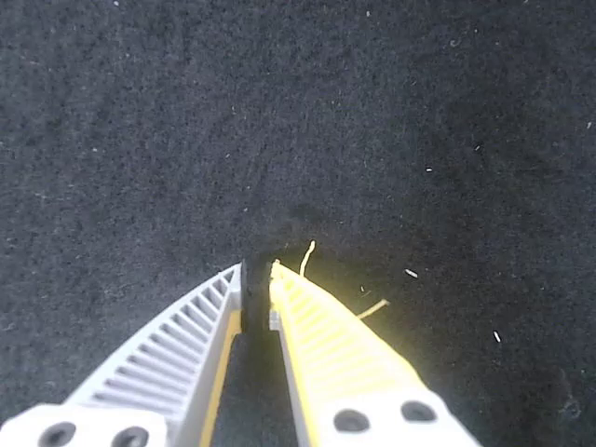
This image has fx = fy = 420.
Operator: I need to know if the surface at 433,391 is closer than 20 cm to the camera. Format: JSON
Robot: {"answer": true}
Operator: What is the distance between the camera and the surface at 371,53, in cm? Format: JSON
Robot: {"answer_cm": 14.6}
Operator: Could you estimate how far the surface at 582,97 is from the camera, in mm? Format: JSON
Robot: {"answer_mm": 149}
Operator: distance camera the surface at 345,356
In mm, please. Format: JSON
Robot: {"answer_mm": 91}
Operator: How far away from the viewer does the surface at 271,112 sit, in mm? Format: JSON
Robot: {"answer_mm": 142}
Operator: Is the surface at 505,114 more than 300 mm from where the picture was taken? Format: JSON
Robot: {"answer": false}
